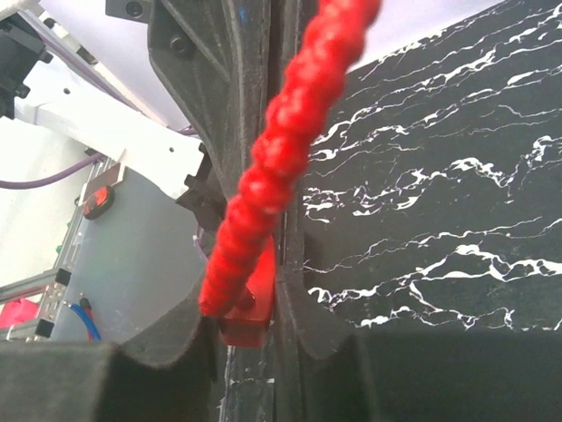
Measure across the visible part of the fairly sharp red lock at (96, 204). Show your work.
Real span ≈ 8.6 cm
Edges: (83, 215), (112, 191)
Span in the image = √((112 − 83)² + (215 − 191)²) = 38 px
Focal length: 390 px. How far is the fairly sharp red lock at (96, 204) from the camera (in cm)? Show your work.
Distance = focal length × real span ÷ span in the image = 390 × 8.6 ÷ 38 = 88.3 cm
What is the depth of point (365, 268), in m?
0.443
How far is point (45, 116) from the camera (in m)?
0.394
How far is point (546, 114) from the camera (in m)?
0.412
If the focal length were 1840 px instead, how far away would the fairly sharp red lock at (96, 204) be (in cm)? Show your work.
Distance = focal length × real span ÷ span in the image = 1840 × 8.6 ÷ 38 = 416.4 cm
